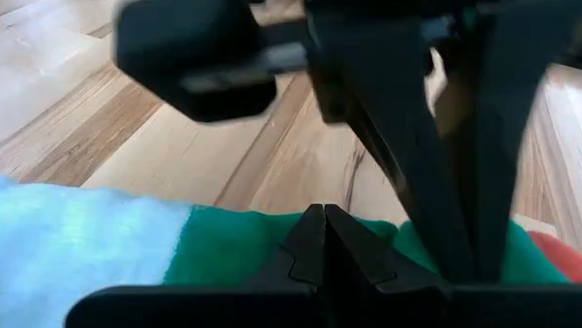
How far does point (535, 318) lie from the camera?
3.5 centimetres

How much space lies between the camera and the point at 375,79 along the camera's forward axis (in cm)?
8.3

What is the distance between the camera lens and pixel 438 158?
0.082 m

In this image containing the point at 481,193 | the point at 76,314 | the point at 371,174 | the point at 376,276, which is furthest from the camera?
the point at 371,174

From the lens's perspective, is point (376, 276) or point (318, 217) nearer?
point (376, 276)

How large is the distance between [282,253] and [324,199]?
105 mm

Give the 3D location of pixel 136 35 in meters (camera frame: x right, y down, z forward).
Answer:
(-0.040, -0.033, 0.083)

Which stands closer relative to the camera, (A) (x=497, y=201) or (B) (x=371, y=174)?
(A) (x=497, y=201)

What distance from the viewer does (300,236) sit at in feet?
0.257

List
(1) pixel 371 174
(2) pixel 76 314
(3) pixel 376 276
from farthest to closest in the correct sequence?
(1) pixel 371 174, (3) pixel 376 276, (2) pixel 76 314

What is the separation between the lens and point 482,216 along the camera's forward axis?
84 mm

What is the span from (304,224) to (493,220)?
0.169ft

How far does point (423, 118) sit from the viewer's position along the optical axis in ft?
0.269

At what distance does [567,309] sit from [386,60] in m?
0.065

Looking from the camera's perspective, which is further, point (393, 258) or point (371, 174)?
point (371, 174)

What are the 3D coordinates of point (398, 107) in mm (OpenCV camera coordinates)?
(29, -15, 83)

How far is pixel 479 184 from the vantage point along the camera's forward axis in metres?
0.083

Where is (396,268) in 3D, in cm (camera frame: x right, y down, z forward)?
(2.2, 2.1, 6.3)

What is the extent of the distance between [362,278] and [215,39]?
2.73 inches

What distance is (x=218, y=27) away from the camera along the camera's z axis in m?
0.083

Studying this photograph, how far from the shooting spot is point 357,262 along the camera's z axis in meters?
0.067
